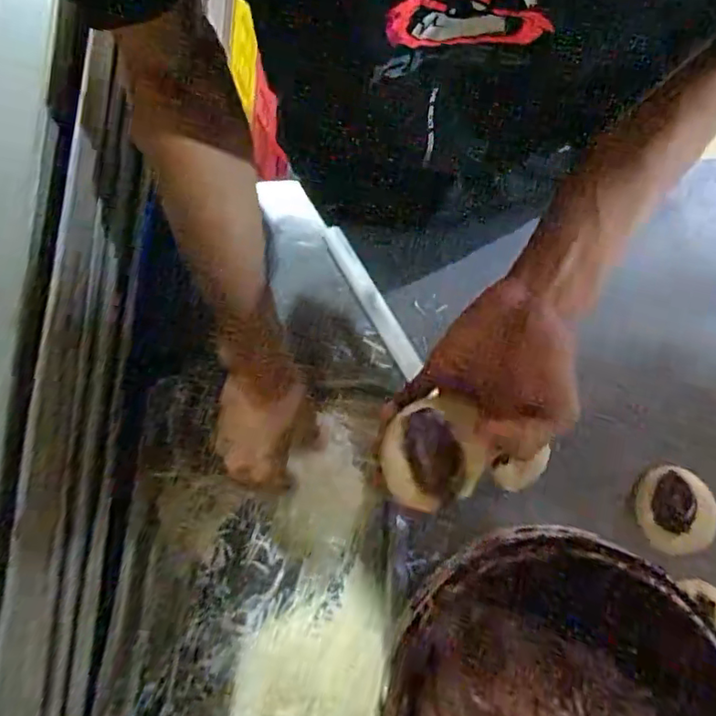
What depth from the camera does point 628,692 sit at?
37.9cm

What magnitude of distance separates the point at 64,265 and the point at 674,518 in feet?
1.737

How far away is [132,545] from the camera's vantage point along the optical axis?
0.570m

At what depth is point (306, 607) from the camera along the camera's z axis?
1.863 feet

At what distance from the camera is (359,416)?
0.571m

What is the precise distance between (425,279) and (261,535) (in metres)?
0.285

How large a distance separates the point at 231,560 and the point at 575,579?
0.314m

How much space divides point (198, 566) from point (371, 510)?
16.4 cm

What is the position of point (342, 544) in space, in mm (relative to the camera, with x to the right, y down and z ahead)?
(-10, 160, 570)

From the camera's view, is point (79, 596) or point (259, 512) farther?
point (259, 512)

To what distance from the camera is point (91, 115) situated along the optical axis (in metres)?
0.385

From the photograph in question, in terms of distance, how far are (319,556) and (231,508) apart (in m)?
0.093

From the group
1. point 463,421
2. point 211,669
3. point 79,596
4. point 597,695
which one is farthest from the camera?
point 211,669

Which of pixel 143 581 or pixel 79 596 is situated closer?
pixel 79 596

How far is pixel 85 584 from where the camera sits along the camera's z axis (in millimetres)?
463

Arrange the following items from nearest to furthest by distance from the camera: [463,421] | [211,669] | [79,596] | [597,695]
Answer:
[463,421] < [597,695] < [79,596] < [211,669]

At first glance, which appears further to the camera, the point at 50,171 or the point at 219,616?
the point at 219,616

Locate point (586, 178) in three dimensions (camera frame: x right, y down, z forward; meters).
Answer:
(0.152, -0.119, 0.350)

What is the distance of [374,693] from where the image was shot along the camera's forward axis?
53.5 cm

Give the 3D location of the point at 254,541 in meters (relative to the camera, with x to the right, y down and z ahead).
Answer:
(-0.092, 0.157, 0.580)

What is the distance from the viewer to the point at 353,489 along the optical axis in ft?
1.898

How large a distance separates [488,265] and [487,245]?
0.069 feet

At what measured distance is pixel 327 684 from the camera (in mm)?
543
